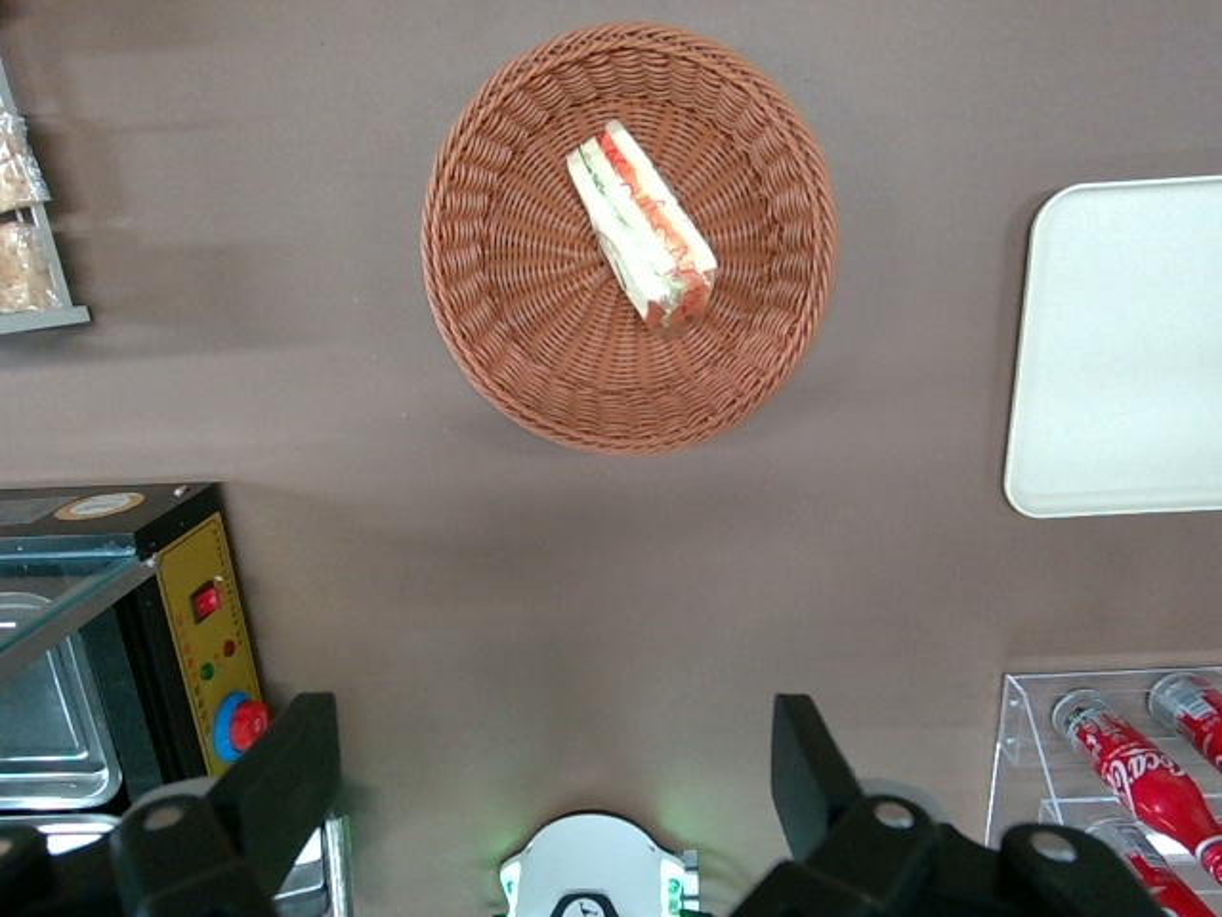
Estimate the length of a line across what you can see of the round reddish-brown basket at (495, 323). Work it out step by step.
Real size ~ 28.7 cm
Edge pixels: (422, 238), (835, 238)
Apparent size = 835 - 422 = 413 px
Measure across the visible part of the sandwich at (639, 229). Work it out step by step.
Real size ~ 14.3 cm
Edge pixels: (583, 144), (696, 314)
Apparent size = sqrt((696 - 583)**2 + (314 - 144)**2) = 204 px
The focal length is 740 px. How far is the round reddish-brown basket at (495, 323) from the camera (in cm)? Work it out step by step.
Distance = focal length * real size / apparent size = 740 * 28.7 / 413 = 51.4 cm
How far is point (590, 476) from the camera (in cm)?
63.1
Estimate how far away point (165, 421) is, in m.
0.62
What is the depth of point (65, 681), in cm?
59.1
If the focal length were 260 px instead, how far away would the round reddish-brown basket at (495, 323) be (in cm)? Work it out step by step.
Distance = focal length * real size / apparent size = 260 * 28.7 / 413 = 18.1 cm
